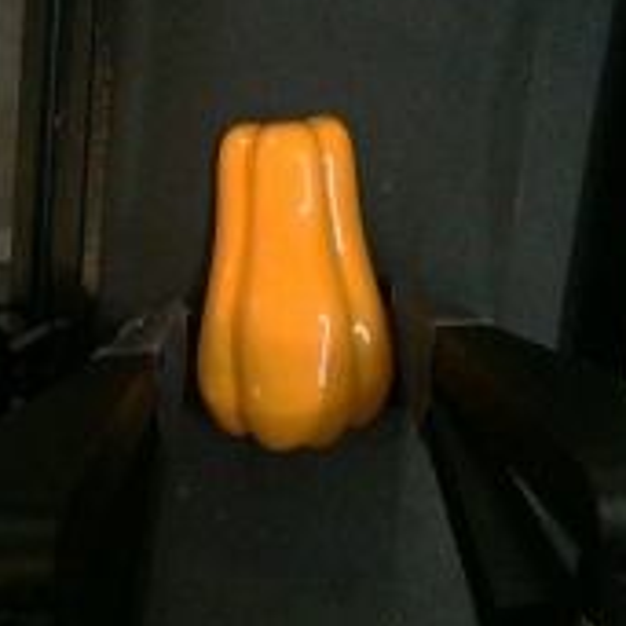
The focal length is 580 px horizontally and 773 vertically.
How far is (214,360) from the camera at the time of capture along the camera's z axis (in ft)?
0.453

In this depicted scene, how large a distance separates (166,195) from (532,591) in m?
0.106

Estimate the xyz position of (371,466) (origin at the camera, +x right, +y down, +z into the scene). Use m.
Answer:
(0.016, 0.032, 0.167)

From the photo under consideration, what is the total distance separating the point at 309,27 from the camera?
0.490 ft

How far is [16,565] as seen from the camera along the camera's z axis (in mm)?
69

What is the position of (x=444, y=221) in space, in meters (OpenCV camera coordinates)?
(0.036, -0.019, 0.159)

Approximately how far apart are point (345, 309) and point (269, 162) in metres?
0.032

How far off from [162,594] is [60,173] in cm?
9.2

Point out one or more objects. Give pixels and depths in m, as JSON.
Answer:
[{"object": "orange squash", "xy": [294, 276], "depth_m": 0.136}]

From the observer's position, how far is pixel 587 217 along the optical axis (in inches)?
6.17

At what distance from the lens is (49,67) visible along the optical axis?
137 millimetres

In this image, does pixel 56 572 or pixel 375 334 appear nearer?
pixel 56 572

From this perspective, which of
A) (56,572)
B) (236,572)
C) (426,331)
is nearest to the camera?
(56,572)

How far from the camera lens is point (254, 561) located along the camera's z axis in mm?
166

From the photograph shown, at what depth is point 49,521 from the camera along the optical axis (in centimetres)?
7.0

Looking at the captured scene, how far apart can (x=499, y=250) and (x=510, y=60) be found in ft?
0.127

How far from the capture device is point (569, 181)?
6.18 inches

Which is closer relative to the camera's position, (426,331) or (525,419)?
(525,419)
